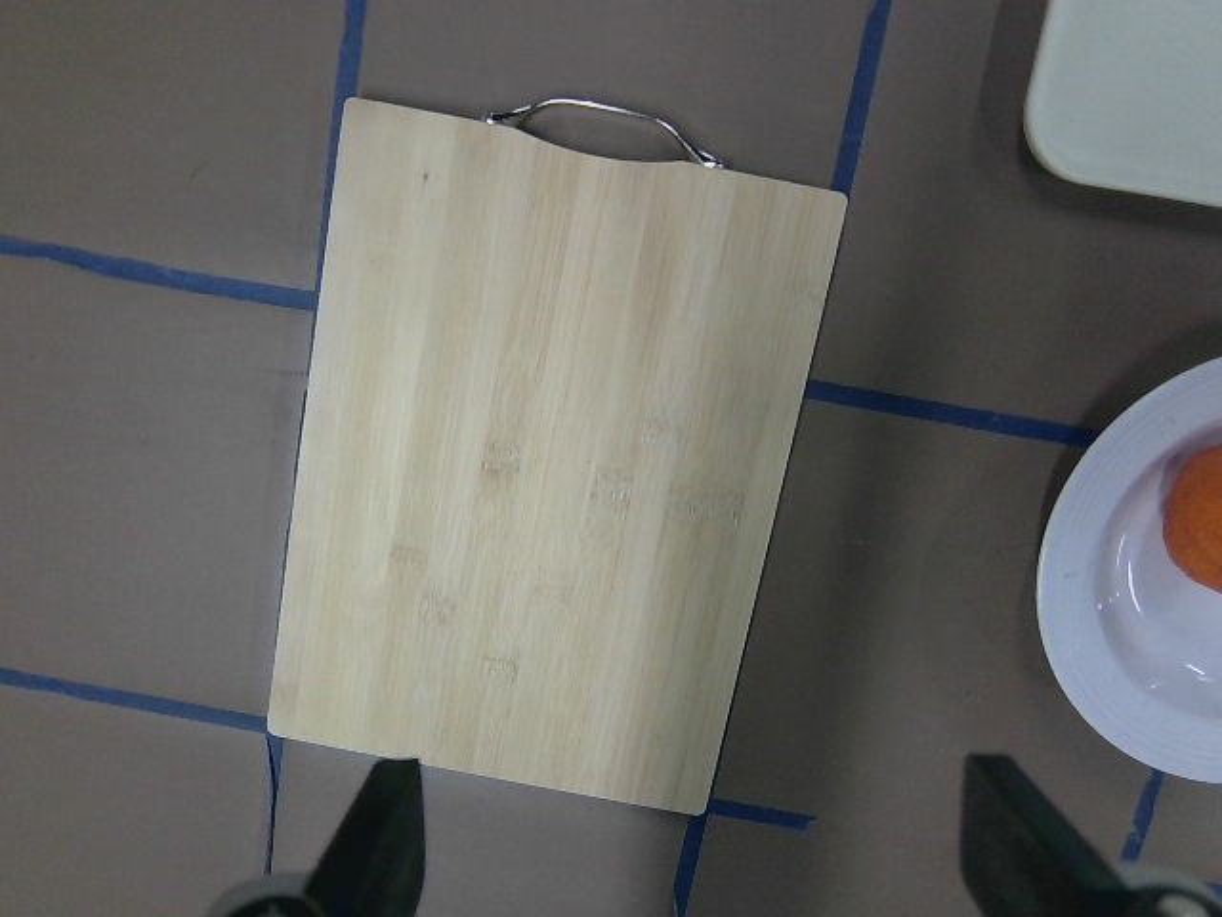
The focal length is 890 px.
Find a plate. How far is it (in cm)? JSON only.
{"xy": [1131, 631], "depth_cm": 45.4}
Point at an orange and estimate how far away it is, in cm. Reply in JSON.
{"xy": [1194, 505], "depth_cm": 40.8}
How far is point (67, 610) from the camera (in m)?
0.48
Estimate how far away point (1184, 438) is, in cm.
42.1
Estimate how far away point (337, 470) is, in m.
0.45
